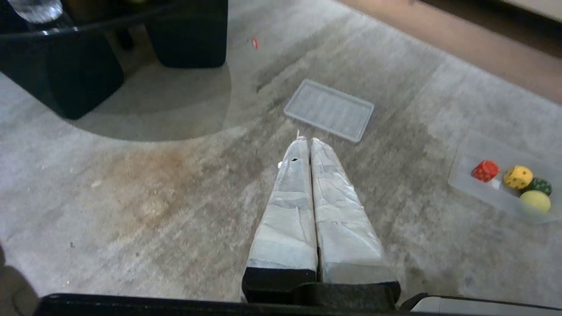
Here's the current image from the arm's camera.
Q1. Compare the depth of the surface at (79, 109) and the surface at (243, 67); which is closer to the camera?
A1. the surface at (79, 109)

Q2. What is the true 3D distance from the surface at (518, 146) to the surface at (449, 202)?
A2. 0.368m

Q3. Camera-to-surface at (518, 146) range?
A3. 0.940m

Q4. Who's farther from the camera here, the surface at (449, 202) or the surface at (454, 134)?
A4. the surface at (454, 134)

